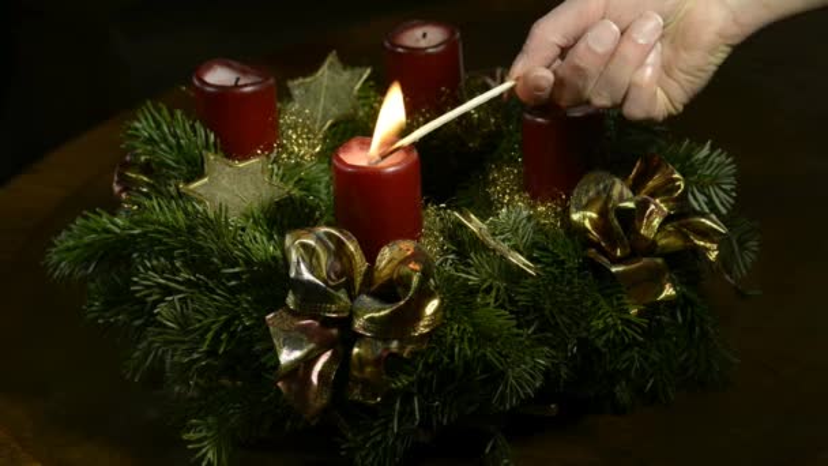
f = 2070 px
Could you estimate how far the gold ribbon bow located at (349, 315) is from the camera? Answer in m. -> 1.049 m
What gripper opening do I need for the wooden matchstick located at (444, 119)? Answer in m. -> 0.004 m
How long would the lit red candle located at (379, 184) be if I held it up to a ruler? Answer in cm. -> 9.1 cm
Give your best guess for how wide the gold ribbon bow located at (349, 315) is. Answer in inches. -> 3.2 in
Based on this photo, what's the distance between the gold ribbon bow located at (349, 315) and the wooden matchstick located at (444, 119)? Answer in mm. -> 116 mm
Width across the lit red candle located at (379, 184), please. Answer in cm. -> 4.4 cm
